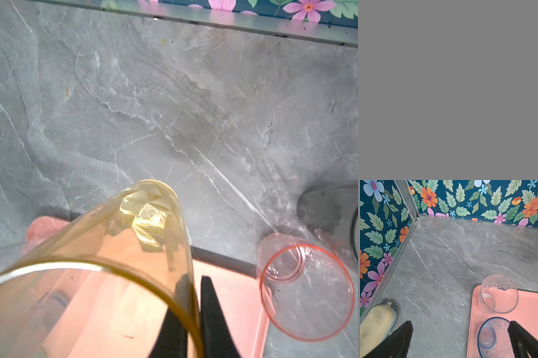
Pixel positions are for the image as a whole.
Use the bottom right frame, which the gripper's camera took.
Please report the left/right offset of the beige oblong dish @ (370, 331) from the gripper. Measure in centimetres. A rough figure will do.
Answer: Best guess: 25 centimetres left.
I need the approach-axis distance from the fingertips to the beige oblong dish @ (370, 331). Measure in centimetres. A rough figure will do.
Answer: About 11 centimetres.
